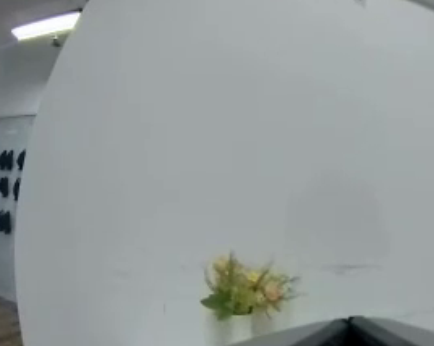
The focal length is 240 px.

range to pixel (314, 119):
63.3 cm
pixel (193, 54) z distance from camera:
75.5 cm
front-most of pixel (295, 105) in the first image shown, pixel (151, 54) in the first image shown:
Pixel (295, 105) in the first image shown
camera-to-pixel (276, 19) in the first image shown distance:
74.6 cm
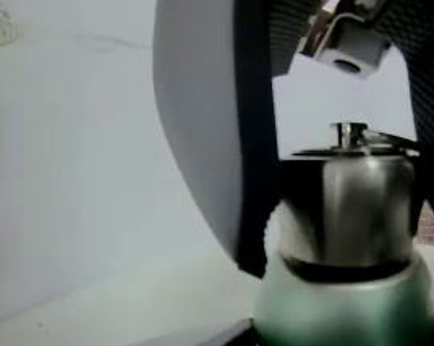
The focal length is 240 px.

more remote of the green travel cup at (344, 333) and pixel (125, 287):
Pixel (125, 287)
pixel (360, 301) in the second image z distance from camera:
6.6 cm
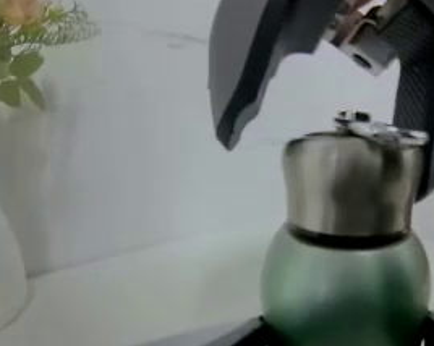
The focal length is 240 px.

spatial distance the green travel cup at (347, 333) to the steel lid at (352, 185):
5.7 cm
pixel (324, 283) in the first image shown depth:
52.4 cm
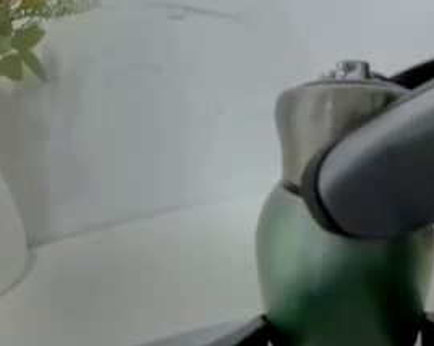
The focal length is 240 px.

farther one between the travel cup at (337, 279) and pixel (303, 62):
Pixel (303, 62)
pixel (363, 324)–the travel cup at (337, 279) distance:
2.4 cm
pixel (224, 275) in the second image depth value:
27.8 cm
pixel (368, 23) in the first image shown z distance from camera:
69.5 cm
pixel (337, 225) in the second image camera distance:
7.3 cm
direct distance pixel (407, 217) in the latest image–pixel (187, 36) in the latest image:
38.9 cm
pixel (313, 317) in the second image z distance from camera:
7.3 cm
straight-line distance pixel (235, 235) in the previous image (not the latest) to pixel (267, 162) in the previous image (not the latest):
14.6 cm
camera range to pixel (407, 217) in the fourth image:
3.7 cm
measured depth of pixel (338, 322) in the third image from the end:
6.8 cm
